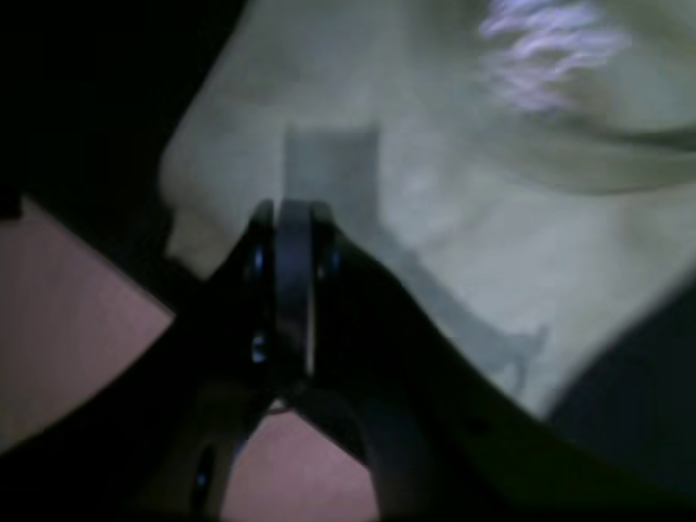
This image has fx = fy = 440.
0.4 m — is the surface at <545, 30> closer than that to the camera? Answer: yes
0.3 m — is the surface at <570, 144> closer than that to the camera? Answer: yes
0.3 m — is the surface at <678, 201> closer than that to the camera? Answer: yes
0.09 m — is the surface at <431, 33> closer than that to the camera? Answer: no
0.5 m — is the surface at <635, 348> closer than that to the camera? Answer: yes
